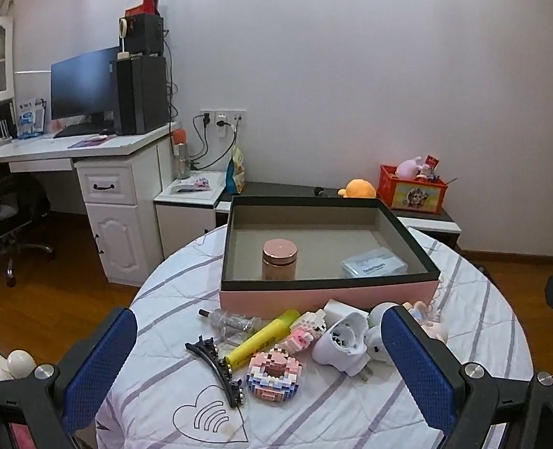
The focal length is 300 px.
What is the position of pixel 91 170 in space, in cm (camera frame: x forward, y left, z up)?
(106.7, 78.6, 23.4)

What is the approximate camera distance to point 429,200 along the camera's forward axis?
1.356 metres

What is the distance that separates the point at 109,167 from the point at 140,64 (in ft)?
1.571

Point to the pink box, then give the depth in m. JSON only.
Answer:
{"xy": [326, 291], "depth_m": 0.332}

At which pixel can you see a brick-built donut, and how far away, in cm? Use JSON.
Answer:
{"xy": [276, 375], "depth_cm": 26.0}

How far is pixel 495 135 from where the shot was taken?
53.20 inches

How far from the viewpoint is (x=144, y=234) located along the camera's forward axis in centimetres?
124.4

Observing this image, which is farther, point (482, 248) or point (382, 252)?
point (482, 248)

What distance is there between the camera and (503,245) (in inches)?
65.14

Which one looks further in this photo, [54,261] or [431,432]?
[54,261]

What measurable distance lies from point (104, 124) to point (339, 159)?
1287mm

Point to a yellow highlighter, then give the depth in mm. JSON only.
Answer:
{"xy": [259, 339], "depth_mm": 292}

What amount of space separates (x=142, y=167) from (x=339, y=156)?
3.238 ft

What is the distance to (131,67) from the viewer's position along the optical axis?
105.3cm

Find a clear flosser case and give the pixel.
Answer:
(374, 265)

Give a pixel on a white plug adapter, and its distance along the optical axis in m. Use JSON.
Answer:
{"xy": [343, 344], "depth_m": 0.291}

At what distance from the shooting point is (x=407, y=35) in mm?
1185

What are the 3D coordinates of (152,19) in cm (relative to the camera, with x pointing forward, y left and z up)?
(105.4, 56.4, 97.0)

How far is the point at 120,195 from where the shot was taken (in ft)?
3.692

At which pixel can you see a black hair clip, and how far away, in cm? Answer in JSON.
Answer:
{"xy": [216, 363], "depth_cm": 26.9}

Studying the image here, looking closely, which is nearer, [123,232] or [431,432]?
[431,432]

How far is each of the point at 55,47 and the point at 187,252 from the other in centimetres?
196.6

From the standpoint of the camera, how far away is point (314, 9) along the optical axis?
117.8cm
